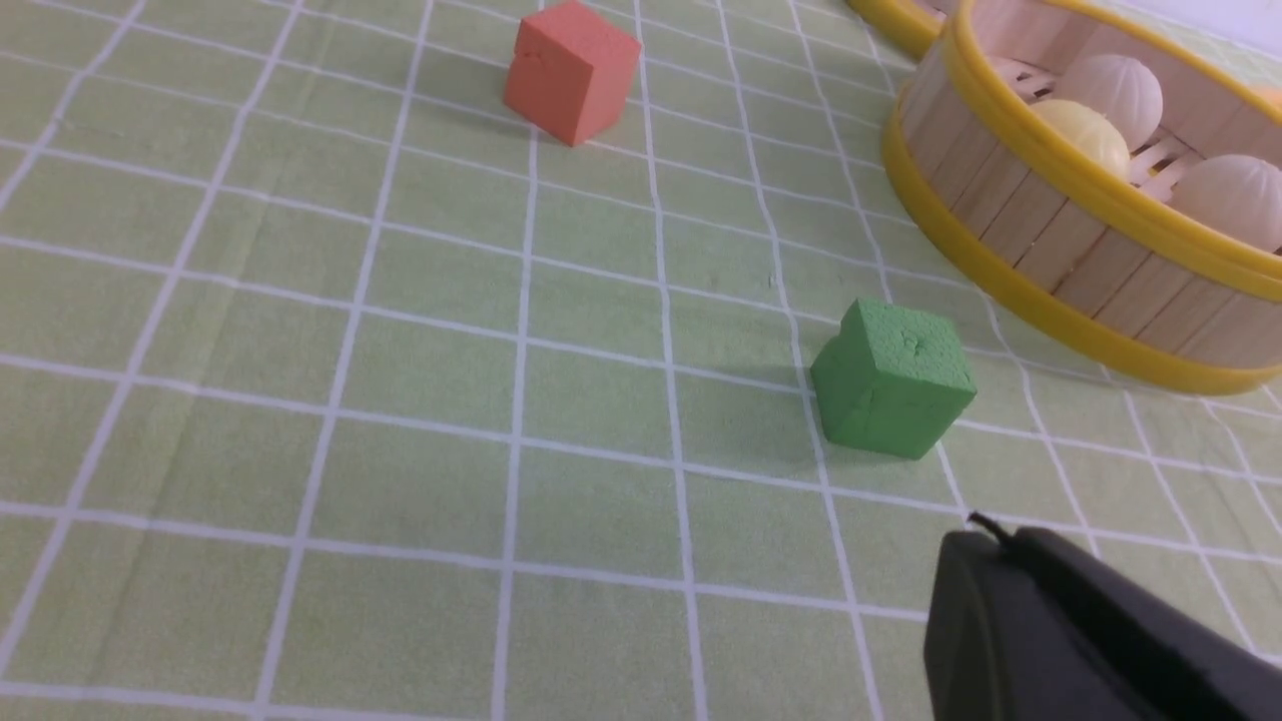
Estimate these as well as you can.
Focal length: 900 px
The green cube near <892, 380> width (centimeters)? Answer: About 5.0 cm
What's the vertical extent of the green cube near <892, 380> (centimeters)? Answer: About 3.3 cm
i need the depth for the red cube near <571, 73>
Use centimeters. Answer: About 33.0 cm
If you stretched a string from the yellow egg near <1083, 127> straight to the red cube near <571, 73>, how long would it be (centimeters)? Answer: About 21.1 cm
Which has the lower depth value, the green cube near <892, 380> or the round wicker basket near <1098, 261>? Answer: The green cube
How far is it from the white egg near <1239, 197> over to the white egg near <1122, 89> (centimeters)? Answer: About 7.5 cm
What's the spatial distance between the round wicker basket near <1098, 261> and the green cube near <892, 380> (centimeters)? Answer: About 13.8 cm
